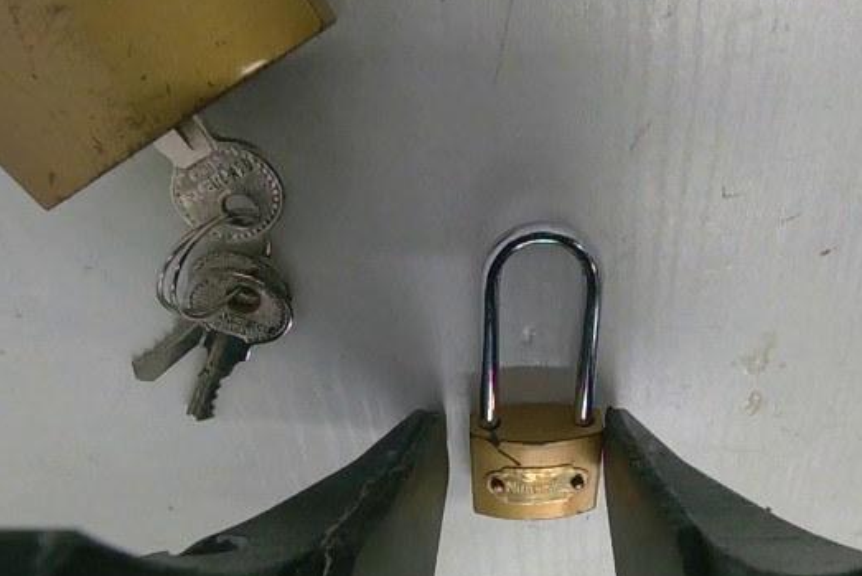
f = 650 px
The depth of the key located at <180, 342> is 5.2 inches.
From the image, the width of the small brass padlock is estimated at 0.9 inches.
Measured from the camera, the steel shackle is 4.9 inches away.
